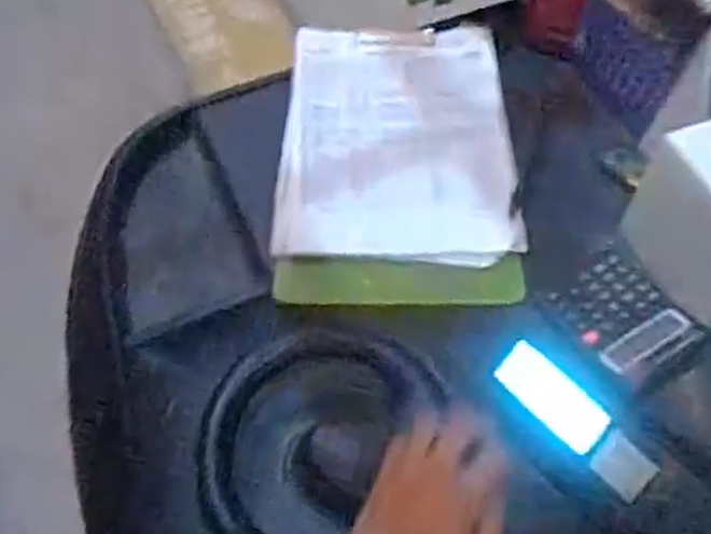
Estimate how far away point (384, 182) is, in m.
0.780
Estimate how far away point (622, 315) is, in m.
0.673
